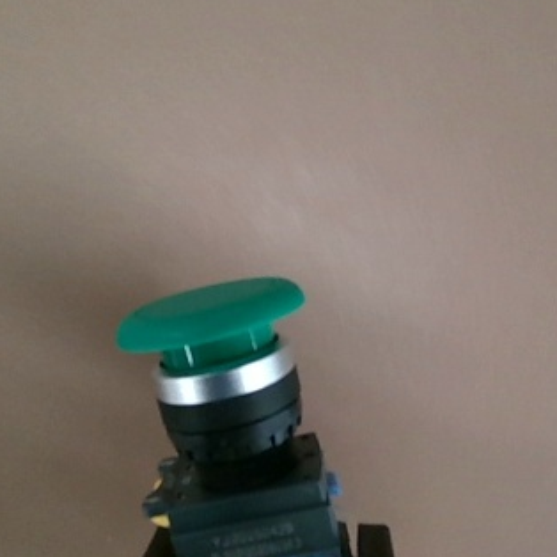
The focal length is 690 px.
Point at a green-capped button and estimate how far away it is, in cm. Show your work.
Location: (206, 329)
Opposite edges: (120, 346), (297, 309)
Size in pixels = sqrt((297 - 120)^2 + (346 - 309)^2) = 181 px
Actual size: about 3.7 cm
Depth = focal length * actual size / size in pixels = 690 * 3.7 / 181 = 14.1 cm
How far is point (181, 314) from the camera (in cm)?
13.8
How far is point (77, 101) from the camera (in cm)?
27.4
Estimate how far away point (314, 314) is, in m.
0.296
